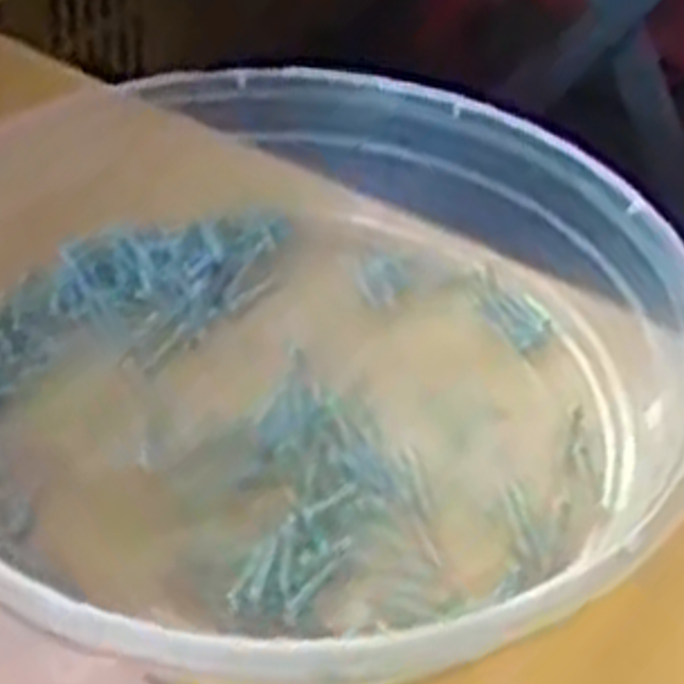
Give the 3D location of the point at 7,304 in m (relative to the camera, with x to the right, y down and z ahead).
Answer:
(-0.086, -0.010, 0.435)

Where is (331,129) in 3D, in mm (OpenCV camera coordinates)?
(-3, -61, 473)

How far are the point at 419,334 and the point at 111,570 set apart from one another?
0.112 meters

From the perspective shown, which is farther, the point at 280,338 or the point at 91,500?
the point at 280,338

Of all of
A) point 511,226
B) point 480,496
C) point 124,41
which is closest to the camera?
point 480,496

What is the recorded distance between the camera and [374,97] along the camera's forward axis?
1.526ft

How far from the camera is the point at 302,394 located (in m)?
0.423

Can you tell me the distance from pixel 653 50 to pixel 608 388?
61.9 centimetres

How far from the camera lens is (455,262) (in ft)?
1.539

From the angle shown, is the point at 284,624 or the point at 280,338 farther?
the point at 280,338

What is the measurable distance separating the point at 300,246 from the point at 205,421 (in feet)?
0.237

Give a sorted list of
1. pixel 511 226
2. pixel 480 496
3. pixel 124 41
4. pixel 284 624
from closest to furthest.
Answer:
pixel 284 624 < pixel 480 496 < pixel 511 226 < pixel 124 41

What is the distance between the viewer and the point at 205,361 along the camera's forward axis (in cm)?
43.5

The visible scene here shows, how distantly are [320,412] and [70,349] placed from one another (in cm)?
6.7

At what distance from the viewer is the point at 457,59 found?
132.0cm

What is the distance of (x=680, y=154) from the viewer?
1.037 m

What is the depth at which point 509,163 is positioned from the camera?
45.7cm

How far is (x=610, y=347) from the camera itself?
43.9 cm

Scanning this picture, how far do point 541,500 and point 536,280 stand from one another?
0.080 m

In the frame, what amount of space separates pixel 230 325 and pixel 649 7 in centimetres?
62.4

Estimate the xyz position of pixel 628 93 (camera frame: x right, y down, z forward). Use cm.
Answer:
(18.1, -15.6, 103.3)

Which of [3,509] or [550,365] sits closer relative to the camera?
[3,509]

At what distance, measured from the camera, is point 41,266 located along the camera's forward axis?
1.453 ft
